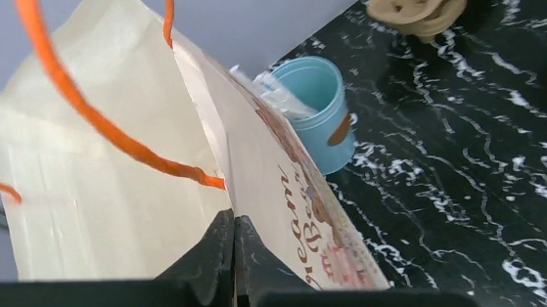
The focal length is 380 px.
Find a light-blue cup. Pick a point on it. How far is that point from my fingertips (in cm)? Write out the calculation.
Where the fingertips would meet: at (237, 222), depth ≈ 14.9 cm
Light-blue cup: at (313, 78), depth ≈ 54.5 cm
Forward = object depth - fingertip depth = 54.5 - 14.9 = 39.6 cm
Right of the fingertips ≈ 10.4 cm
Down from the fingertips ≈ -15.4 cm
Distance = √(forward² + right² + down²) = √(39.6² + 10.4² + (-15.4)²) = 43.7 cm
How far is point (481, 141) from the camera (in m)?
0.535
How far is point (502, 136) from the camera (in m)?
0.528
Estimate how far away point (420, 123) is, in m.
0.580
